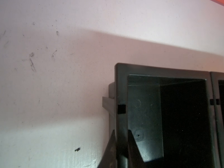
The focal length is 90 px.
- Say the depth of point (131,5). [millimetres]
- 174 millimeters, roughly.
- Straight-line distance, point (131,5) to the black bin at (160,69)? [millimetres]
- I get 150 millimeters.
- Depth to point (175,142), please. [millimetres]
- About 147 millimeters.
